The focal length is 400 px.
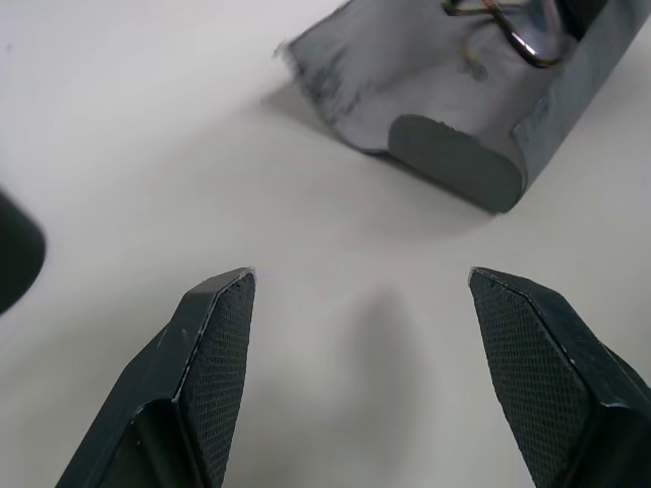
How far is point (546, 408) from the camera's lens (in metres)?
0.068

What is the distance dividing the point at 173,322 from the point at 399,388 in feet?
0.250

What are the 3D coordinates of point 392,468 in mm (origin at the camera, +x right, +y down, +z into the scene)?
(18, 59, 105)

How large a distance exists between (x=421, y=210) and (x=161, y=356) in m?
0.121

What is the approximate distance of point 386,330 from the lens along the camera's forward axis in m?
0.133

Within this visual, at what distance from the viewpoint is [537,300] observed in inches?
2.97

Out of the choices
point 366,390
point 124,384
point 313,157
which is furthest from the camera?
point 313,157

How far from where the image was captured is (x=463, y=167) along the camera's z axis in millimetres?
152

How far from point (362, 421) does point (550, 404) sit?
2.38 inches

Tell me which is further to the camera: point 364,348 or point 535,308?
point 364,348

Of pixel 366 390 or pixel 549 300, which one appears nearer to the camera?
pixel 549 300

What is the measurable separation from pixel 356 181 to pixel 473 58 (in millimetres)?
91

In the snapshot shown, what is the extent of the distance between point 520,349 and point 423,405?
4.8 centimetres

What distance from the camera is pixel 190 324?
6.9 cm

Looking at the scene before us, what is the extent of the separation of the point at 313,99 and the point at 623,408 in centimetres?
16.5

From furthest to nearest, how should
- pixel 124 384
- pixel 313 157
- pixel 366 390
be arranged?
pixel 313 157 > pixel 366 390 > pixel 124 384

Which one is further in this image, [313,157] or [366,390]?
[313,157]

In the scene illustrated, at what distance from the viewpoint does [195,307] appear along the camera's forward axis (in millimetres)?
74

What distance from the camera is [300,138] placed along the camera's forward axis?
0.618ft

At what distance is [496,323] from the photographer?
89mm

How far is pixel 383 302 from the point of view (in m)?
0.139

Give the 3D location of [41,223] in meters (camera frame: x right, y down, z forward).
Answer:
(-0.130, -0.010, 0.181)

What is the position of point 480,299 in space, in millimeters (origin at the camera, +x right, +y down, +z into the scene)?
(39, 14, 100)
